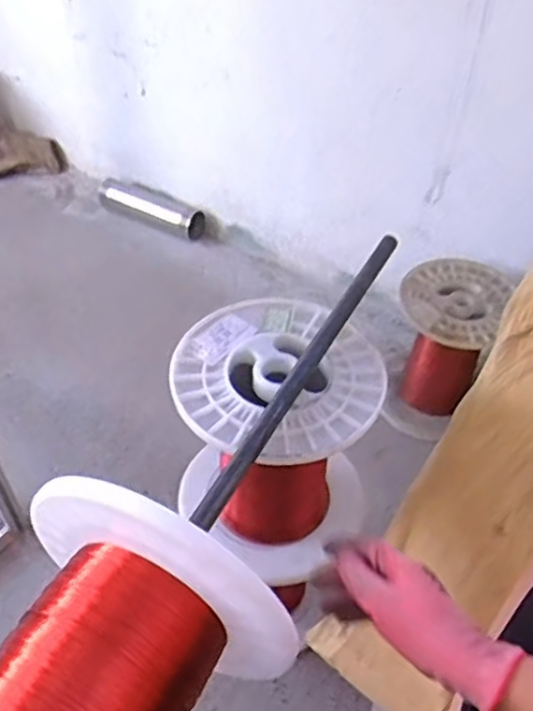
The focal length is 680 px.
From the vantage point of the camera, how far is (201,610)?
0.431 m

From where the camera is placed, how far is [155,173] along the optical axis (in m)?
1.497

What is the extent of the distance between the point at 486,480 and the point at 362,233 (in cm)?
72.0

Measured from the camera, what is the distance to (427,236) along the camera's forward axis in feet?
3.952

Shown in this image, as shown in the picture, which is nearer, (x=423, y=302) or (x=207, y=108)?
(x=423, y=302)

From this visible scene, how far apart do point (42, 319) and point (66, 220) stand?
279 mm

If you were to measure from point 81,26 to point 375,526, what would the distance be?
3.618 ft

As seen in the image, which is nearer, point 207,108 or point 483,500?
point 483,500

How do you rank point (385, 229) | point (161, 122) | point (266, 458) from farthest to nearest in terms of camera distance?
point (161, 122) > point (385, 229) > point (266, 458)

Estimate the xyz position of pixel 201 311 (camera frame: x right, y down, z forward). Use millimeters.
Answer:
(-125, -83, 1328)

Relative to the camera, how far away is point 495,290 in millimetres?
1069

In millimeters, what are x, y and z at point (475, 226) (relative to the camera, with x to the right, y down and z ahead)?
(351, -212, 1167)

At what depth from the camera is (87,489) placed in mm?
425

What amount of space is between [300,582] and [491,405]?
0.287 meters

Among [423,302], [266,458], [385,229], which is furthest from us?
[385,229]

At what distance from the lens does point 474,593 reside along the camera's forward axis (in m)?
0.673

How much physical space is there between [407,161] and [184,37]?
458 mm

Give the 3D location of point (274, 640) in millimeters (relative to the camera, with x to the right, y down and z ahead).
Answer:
(5, 189, 434)

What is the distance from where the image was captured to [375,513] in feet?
3.310

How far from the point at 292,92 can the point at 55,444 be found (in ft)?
2.301

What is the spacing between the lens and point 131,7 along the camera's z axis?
129.8 centimetres

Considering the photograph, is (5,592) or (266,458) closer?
(266,458)

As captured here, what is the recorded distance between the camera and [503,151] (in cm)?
107.6
